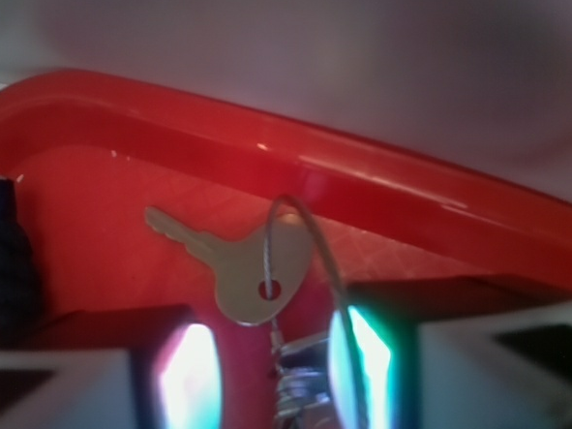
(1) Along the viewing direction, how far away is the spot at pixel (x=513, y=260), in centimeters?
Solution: The camera is 8.2 centimeters from the spot at pixel (x=513, y=260).
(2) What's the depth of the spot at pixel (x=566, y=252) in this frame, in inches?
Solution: Close to 2.9 inches.
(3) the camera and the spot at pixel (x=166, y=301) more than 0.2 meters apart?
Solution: No.
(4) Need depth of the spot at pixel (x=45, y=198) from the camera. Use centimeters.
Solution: It's roughly 9.4 centimeters from the lens.
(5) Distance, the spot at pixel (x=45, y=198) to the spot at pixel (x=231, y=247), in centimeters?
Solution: My estimate is 6.3 centimeters.
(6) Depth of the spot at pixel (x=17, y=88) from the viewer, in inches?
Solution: Somewhere near 3.5 inches.
